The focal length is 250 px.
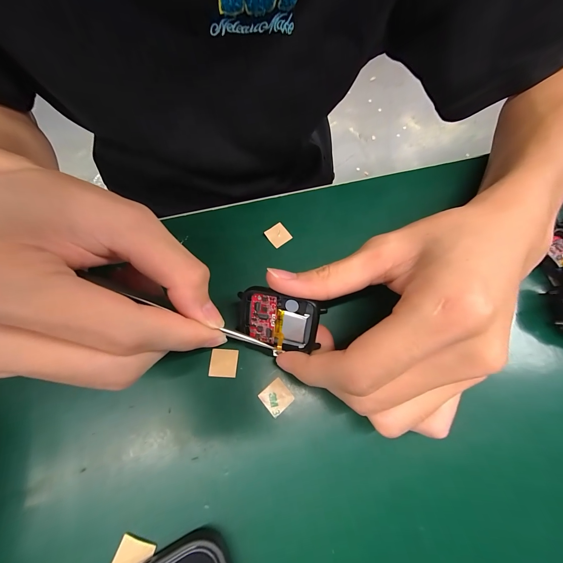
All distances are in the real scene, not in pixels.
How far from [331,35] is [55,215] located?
24.1 cm

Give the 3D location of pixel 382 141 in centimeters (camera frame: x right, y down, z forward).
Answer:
(53.2, -73.5, 132.8)

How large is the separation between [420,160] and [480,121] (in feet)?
1.66

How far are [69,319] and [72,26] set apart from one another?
10.61 inches

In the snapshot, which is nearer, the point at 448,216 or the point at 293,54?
the point at 448,216

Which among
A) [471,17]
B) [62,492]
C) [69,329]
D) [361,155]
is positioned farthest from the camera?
[361,155]

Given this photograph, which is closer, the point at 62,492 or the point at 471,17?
the point at 62,492

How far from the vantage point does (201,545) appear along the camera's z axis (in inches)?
4.30

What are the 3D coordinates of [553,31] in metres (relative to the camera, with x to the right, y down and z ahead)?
(0.207, -0.190, 0.192)

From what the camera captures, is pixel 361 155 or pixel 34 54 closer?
pixel 34 54

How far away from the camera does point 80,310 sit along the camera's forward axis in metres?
0.09

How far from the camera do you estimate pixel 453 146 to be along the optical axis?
145.5 centimetres

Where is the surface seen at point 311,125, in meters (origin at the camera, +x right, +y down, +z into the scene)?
(0.032, -0.166, 0.269)

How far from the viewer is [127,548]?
0.11 m

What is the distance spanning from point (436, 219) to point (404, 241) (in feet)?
0.08

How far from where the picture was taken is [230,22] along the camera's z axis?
0.20m

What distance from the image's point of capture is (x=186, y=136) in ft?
0.95

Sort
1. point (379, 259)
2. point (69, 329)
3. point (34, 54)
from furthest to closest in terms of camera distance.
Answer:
point (34, 54) > point (379, 259) > point (69, 329)

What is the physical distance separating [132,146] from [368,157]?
1.27 meters

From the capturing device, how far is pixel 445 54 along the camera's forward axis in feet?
0.66

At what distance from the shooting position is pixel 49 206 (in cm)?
10.3

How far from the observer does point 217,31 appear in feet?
0.67

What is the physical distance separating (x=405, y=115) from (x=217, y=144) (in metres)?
1.58
